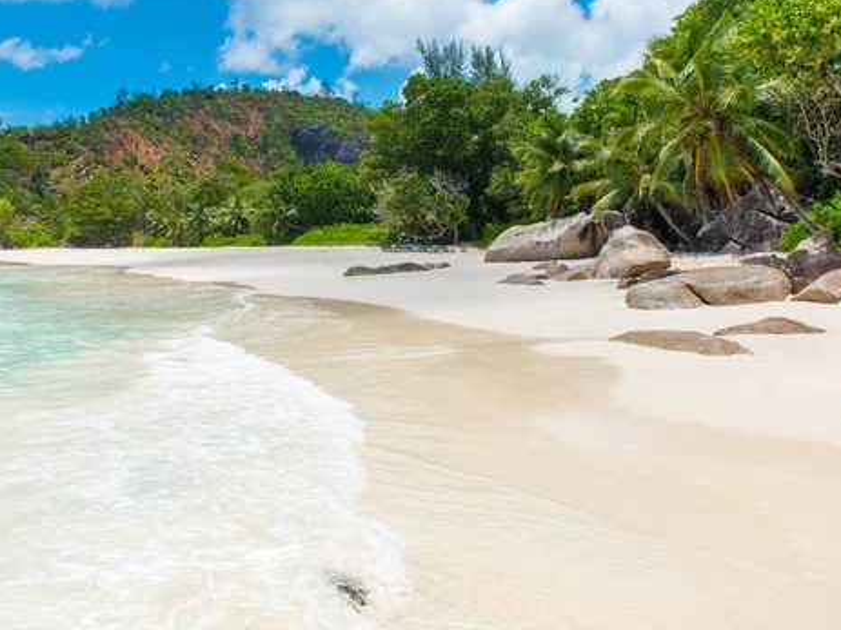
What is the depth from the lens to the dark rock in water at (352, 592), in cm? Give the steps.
Edge pixels: (332, 576), (367, 606)
True size parallel to the image plane ≈ 20.8 cm
Size in the image = √((367 - 332)² + (606 - 576)²) = 46 px
Focal length ≈ 610 px
Depth = focal length × true size / size in the image = 610 × 20.8 / 46 = 275.8 cm
